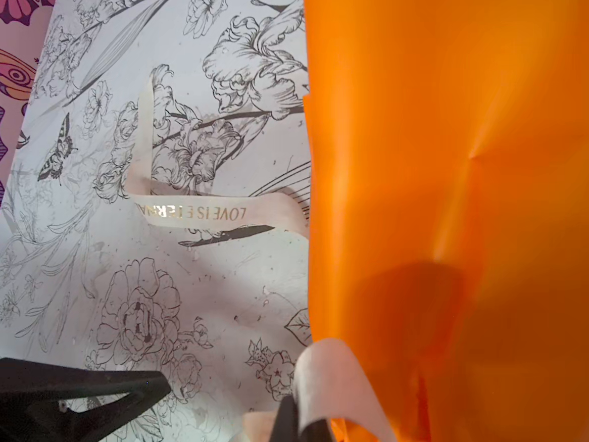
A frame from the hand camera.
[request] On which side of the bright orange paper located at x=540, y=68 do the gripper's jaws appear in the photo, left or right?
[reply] left
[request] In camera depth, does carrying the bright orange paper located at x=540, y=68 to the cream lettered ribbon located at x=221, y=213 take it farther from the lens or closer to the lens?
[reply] farther
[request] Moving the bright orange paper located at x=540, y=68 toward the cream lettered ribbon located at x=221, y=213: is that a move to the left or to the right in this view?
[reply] left
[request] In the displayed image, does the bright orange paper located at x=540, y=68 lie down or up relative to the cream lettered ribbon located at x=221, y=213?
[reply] up
